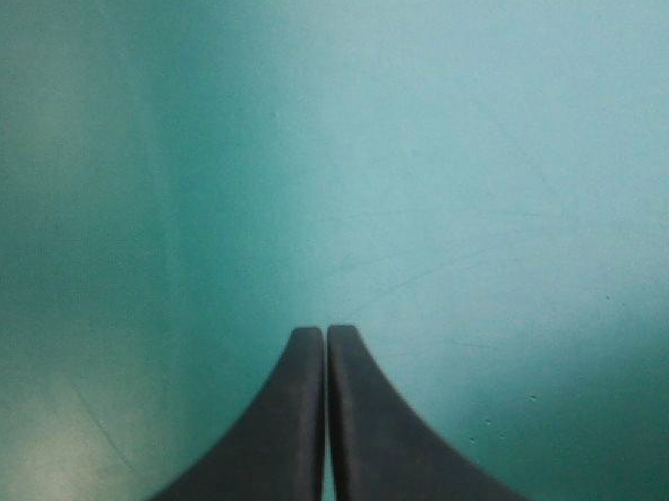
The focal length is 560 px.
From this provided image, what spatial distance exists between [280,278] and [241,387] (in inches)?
2.46

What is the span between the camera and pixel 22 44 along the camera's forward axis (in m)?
0.33

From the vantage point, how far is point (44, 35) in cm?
33.6

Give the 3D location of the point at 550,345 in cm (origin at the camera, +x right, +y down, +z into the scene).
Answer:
(12.1, 5.3, 32.2)

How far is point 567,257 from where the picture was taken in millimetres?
331

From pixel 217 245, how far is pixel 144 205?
49mm

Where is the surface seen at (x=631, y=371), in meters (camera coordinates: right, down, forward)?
(0.163, 0.066, 0.320)

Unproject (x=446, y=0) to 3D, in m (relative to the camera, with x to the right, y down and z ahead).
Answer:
(0.073, -0.163, 0.361)

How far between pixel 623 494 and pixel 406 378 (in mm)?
125

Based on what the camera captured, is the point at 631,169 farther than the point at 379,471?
Yes

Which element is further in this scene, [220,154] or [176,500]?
[220,154]

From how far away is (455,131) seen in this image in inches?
13.53

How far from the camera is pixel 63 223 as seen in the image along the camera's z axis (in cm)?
31.5

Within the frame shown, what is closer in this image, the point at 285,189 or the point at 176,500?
the point at 176,500

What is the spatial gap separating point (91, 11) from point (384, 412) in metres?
0.35

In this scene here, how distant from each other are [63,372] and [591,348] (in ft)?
0.95

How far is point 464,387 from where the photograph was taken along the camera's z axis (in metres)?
0.32

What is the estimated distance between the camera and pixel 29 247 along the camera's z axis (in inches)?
12.26

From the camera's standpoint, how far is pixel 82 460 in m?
0.29

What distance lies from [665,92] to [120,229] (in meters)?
0.34

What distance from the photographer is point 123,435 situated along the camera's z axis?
0.978 feet
